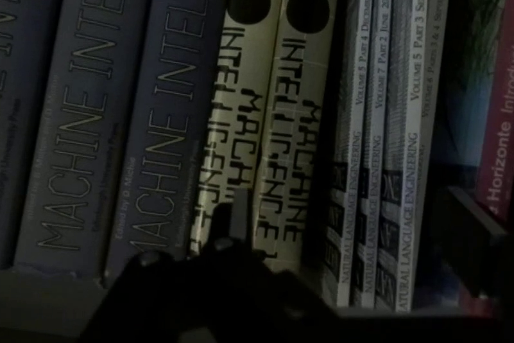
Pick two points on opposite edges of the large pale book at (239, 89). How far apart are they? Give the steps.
Physical size ≈ 2.7 cm
Edges: (214, 86), (266, 94)
Apparent size = √((266 − 214)² + (94 − 86)²) = 53 px
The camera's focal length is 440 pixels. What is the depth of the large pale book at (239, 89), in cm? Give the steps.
Depth = focal length × physical size / apparent size = 440 × 2.7 / 53 = 22.4 cm
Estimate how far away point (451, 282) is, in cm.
18.7
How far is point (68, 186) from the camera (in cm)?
21.0
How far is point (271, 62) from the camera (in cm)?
22.4
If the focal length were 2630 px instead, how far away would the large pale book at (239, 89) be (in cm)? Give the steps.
Depth = focal length × physical size / apparent size = 2630 × 2.7 / 53 = 134.0 cm
